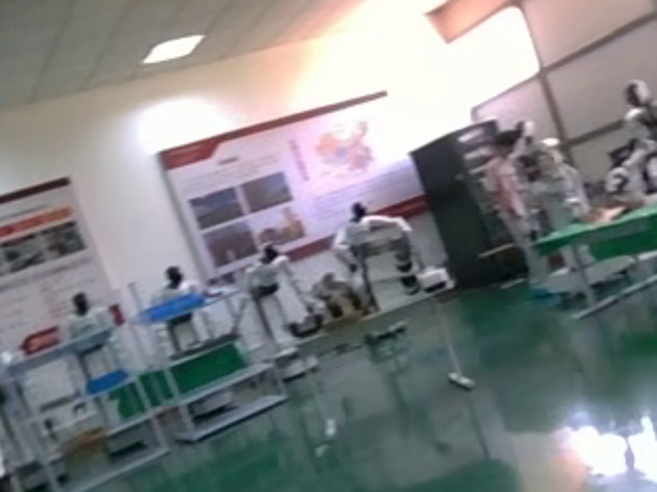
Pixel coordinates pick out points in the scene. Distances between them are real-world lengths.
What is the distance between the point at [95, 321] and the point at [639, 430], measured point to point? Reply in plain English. They're about 4.72 meters apart.
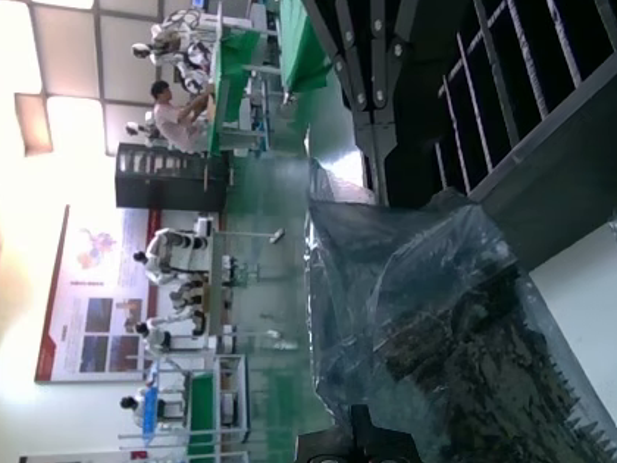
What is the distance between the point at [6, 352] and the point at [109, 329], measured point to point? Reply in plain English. They're about 1.20 meters apart.
